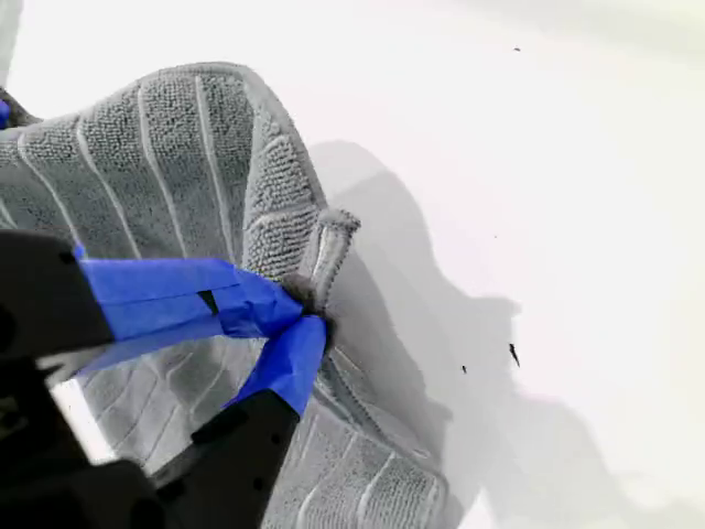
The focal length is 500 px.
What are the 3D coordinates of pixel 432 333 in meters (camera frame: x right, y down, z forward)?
(0.033, 0.030, 0.214)

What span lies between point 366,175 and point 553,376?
0.119 m

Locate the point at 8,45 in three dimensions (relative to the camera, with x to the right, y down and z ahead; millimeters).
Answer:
(-309, -194, 439)

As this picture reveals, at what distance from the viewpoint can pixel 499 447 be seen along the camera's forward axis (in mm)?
194

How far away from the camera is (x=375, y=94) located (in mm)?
233

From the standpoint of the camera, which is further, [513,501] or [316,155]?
[316,155]

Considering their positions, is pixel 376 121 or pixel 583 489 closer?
pixel 583 489

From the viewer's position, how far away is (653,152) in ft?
0.568

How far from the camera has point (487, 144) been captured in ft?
0.670

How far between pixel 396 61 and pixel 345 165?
0.172ft

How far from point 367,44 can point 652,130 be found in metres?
0.129

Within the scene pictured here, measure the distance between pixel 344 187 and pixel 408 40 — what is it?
7.2cm

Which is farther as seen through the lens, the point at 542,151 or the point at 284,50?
the point at 284,50

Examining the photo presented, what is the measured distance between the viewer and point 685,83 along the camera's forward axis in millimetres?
167

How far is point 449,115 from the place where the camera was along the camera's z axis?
0.213 metres

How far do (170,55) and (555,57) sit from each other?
237 mm

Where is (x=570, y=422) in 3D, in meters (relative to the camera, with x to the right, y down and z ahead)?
(0.077, 0.057, 0.181)

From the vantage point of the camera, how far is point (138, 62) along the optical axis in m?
0.335

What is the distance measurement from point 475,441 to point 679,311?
8.8 centimetres

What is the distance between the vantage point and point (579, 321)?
0.182 m

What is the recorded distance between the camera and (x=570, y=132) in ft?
0.614
